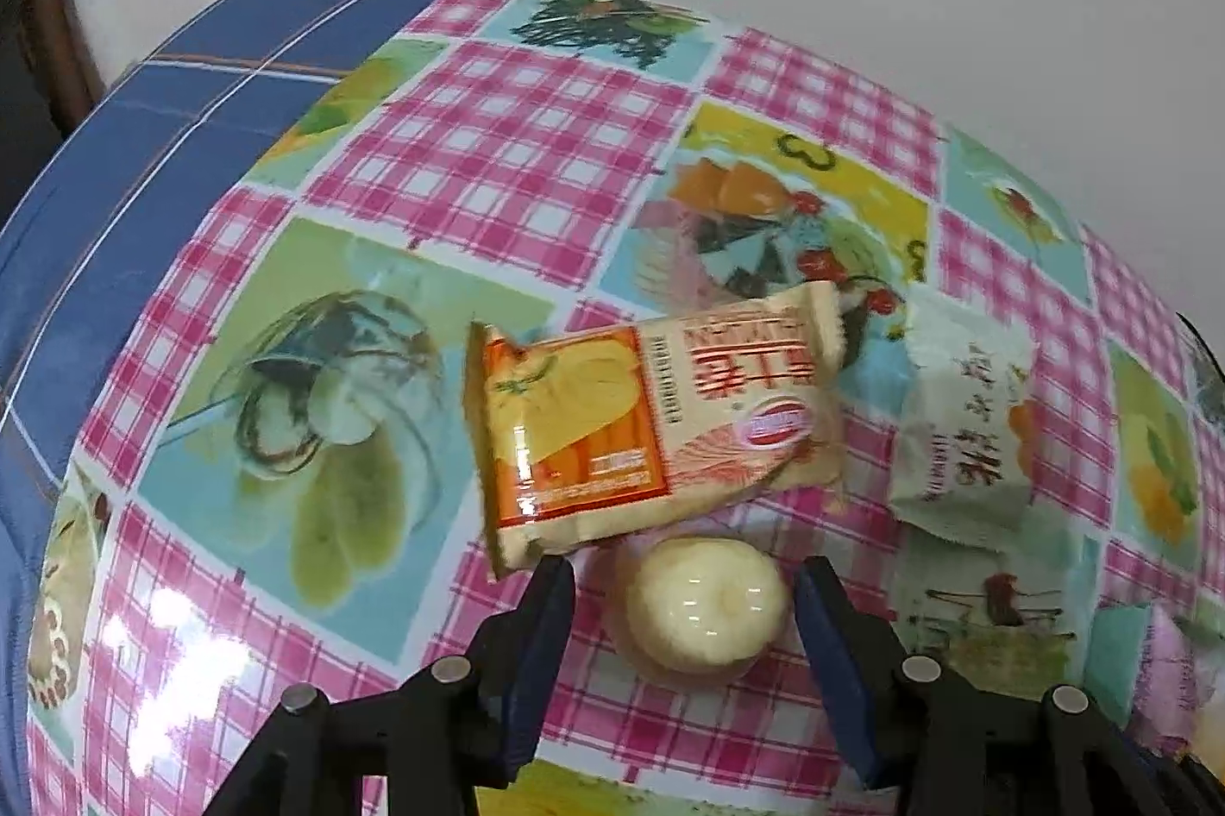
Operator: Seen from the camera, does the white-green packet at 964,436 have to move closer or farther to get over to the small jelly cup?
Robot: closer
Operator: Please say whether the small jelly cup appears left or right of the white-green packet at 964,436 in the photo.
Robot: left
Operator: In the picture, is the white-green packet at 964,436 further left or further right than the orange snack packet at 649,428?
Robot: right
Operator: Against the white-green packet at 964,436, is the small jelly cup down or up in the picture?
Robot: down
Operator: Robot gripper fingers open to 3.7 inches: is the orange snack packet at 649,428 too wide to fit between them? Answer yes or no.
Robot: No
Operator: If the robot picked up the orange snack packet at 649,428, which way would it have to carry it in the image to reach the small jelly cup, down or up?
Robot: down
